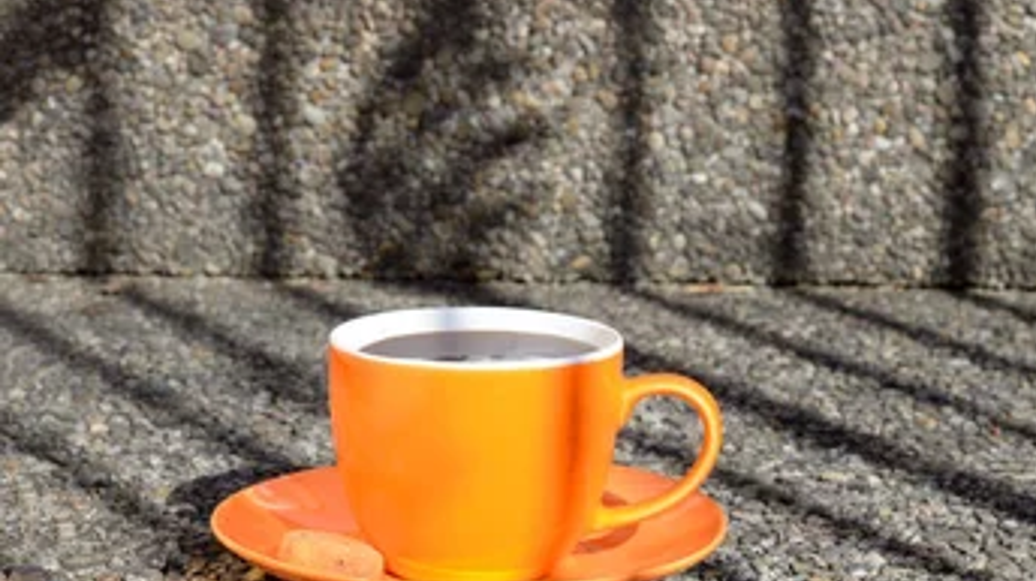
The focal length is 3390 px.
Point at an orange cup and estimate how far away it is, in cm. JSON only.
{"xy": [489, 438], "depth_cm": 96.4}
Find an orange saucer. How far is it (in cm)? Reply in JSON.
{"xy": [362, 579], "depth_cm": 97.4}
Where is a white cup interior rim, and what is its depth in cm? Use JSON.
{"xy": [471, 323], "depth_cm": 101.2}
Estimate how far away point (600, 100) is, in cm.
144.1
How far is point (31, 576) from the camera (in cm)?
103.3
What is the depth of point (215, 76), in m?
1.432
